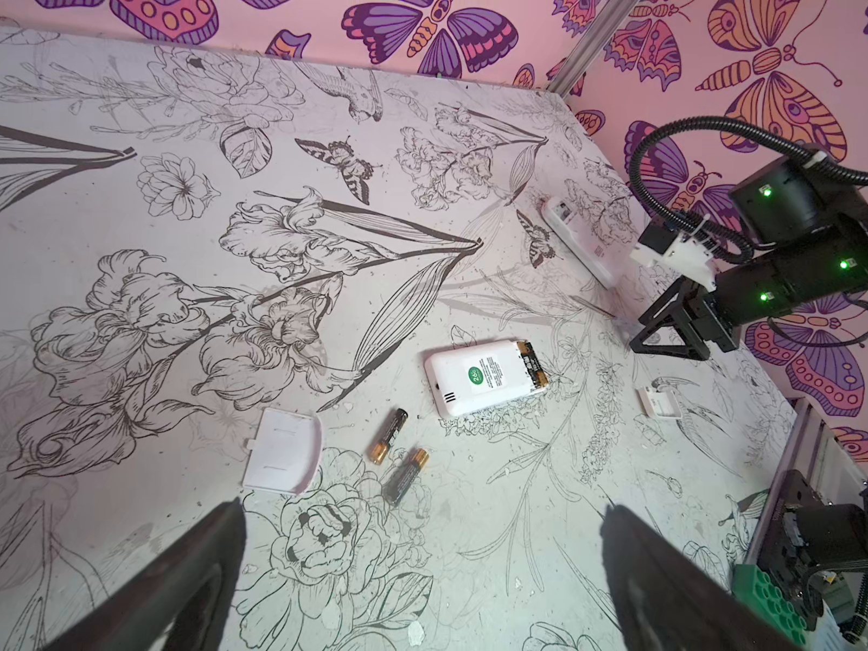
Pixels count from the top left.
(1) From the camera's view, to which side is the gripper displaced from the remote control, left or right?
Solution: Left
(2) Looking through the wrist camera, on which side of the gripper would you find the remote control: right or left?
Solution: Right
